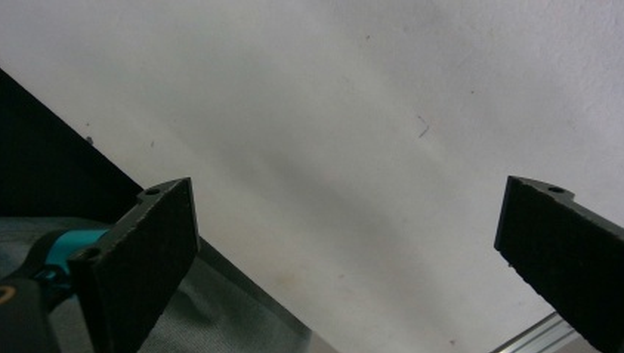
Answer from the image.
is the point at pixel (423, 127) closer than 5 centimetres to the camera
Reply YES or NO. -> NO.
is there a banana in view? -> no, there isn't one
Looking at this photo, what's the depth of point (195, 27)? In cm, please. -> Approx. 12.0 centimetres.
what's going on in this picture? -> a gripper with two dark jaws is held open over a mostly bare, pale surface with a few small marks, with grey fabric in the bottom left corner.
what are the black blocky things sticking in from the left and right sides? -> the gripper's jaws
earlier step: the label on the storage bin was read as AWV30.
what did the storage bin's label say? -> AWV30
